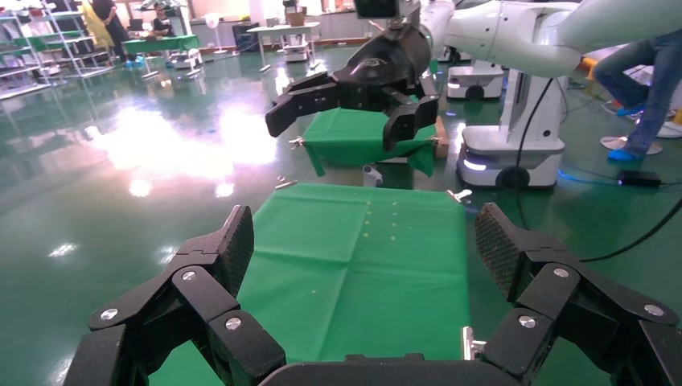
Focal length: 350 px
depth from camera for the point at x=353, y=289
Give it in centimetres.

77.4 cm.

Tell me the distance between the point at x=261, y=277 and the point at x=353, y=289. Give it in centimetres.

21.3 cm.

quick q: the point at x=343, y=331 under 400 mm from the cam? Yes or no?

No.

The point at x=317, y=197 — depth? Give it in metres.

1.104 m.

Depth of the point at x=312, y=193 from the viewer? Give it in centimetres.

112.8 cm.

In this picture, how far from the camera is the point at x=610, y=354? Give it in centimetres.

9.8 cm.

